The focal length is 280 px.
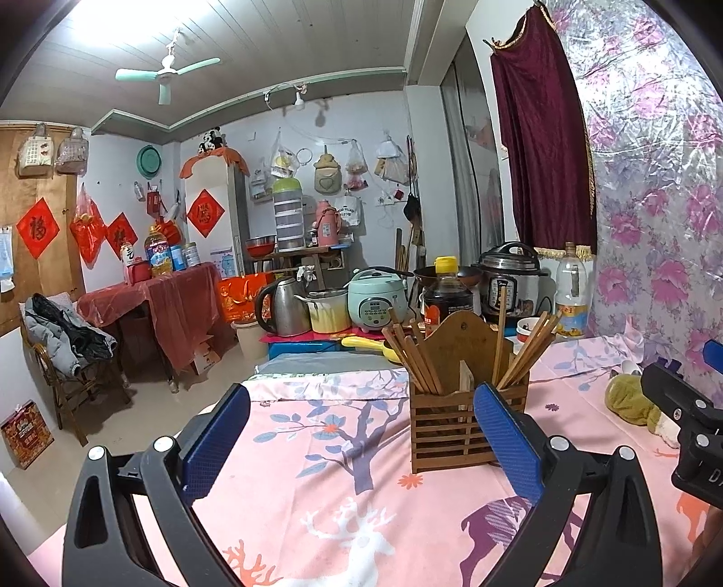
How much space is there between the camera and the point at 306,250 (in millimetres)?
2112

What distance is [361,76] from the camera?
1.715 meters

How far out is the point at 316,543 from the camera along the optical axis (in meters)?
0.204

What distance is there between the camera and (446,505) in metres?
0.243

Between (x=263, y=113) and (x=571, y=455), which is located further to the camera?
(x=263, y=113)

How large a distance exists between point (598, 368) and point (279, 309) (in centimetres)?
104.4

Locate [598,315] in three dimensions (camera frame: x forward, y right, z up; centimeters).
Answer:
(60.1, 69.1, -2.4)

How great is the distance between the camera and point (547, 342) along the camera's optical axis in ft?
0.821

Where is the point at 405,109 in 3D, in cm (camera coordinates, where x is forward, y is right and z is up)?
(206.0, 38.2, 181.3)

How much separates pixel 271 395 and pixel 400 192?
219.3cm

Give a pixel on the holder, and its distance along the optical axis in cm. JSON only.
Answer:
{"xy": [452, 434], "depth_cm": 30.2}

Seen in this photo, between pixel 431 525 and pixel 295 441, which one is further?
pixel 295 441

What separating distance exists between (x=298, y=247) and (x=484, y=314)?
1.607 m

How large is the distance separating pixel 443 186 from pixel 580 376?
2.036m

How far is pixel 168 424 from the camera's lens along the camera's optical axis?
3.816 ft

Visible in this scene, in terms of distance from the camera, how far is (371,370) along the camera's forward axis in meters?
0.700

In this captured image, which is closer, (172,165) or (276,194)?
(276,194)

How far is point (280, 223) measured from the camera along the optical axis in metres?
2.089
